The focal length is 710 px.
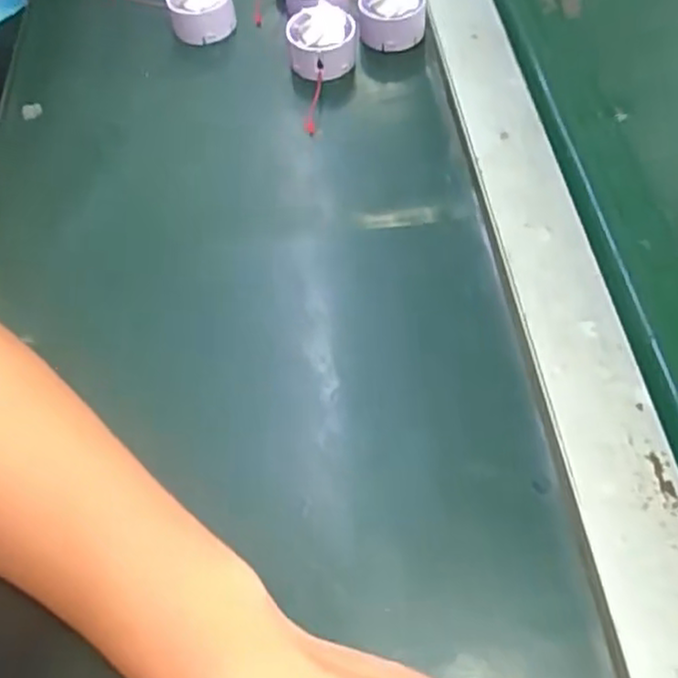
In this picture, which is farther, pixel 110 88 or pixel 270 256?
pixel 110 88

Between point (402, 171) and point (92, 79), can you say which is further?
point (92, 79)

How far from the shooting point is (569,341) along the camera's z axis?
0.368 meters

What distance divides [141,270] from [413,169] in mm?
173

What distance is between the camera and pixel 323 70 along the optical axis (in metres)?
0.465

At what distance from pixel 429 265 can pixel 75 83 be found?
29.0 centimetres

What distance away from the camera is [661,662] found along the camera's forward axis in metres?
0.297

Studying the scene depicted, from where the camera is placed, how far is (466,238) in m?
0.402

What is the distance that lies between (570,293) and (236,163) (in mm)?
218

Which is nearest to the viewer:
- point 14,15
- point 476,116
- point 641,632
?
point 641,632

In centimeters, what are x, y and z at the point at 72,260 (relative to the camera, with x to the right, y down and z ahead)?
(-15.2, -4.6, 39.8)

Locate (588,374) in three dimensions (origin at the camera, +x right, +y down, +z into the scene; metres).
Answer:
(0.123, 0.016, 0.358)

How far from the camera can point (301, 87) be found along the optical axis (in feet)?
1.553

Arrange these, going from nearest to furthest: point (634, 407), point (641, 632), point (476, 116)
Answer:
point (641, 632), point (634, 407), point (476, 116)

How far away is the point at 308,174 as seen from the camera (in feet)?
1.422

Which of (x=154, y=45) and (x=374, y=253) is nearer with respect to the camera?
(x=374, y=253)

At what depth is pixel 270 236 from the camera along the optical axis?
16.20 inches

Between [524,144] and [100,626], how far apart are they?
0.348 metres

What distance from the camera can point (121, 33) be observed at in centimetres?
49.8

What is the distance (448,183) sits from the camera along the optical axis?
42.1cm

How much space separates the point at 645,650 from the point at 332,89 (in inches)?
14.39

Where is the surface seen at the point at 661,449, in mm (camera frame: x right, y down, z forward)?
(149, 49, 342)

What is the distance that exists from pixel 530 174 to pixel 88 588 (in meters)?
0.325
